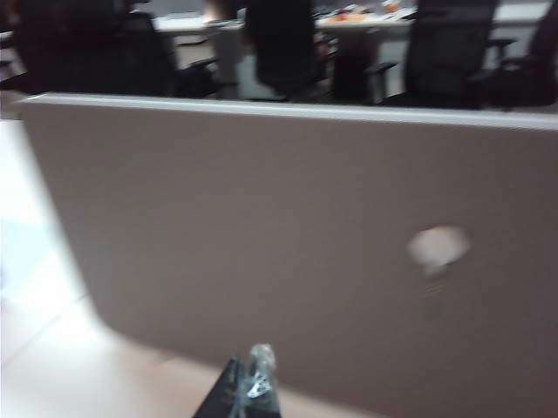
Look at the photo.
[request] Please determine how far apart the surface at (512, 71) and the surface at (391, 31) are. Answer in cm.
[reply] 101.9
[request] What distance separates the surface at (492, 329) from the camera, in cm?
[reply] 31.4
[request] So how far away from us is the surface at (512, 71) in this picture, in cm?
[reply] 242.7
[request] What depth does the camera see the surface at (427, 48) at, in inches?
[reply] 92.7
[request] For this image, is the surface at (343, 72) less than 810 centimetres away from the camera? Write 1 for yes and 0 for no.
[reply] 1
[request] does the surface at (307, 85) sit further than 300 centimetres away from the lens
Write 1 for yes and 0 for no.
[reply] 0
